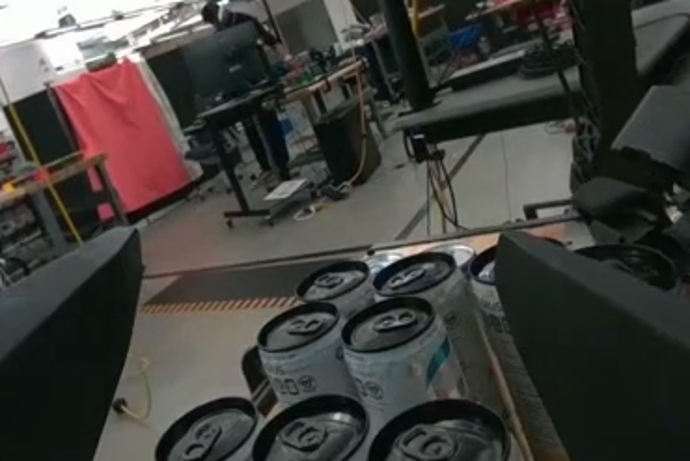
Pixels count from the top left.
1. What's the sideways direction that gets the gripper in line with the black-topped can near (204, 448)?
left
2. Using the black-topped can near (204, 448) as the anchor, which vertical direction in the image is the tall can near (299, 342)? Answer up or down.
up
3. Hey, if I nudge the gripper 51 mm forward, are the fingertips going to end up short of the black-topped can near (204, 448)? Reply YES or NO.
YES
